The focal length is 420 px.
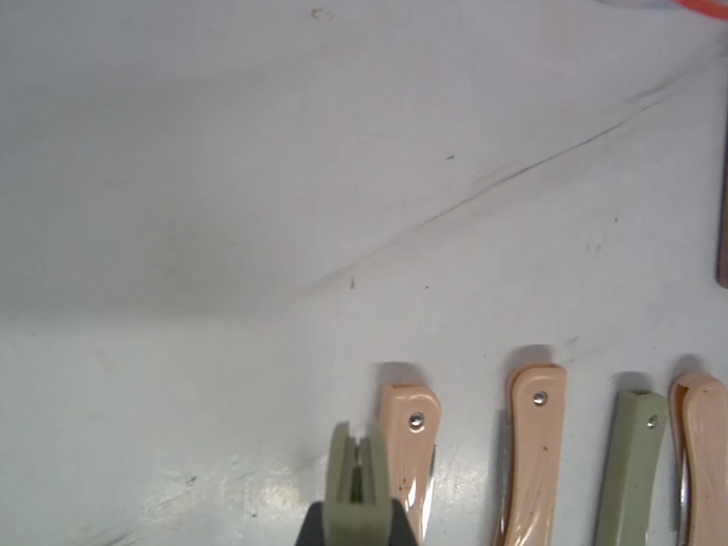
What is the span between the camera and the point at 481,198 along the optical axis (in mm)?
154

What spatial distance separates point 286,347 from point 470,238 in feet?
0.243

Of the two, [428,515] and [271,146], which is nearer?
[271,146]

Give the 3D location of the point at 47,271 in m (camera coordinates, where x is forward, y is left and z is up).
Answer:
(0.117, 0.091, 0.000)

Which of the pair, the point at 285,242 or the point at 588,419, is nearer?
the point at 285,242

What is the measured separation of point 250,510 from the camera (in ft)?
0.474

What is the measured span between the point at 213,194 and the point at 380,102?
0.060 m

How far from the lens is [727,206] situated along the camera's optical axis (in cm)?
18.4

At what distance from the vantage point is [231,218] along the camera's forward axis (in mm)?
130

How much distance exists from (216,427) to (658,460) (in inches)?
7.16

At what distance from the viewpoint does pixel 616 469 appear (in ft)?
0.600

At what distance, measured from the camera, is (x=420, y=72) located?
141mm

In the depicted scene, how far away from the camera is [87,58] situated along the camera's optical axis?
11.3 centimetres

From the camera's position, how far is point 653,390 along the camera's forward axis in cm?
19.2

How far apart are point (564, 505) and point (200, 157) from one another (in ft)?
0.635

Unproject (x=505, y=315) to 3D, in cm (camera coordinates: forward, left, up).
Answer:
(16.4, -5.3, -1.5)

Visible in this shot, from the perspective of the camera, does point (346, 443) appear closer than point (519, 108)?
Yes

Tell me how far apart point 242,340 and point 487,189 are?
0.098m

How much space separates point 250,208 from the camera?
0.131 meters

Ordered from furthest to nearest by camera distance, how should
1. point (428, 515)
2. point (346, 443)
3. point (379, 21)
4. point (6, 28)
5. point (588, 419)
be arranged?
point (588, 419), point (428, 515), point (379, 21), point (6, 28), point (346, 443)

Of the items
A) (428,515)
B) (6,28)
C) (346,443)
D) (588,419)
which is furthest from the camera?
(588,419)

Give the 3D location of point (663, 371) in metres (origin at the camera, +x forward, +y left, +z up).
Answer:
(0.192, -0.129, -0.040)

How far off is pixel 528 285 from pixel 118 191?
143 millimetres
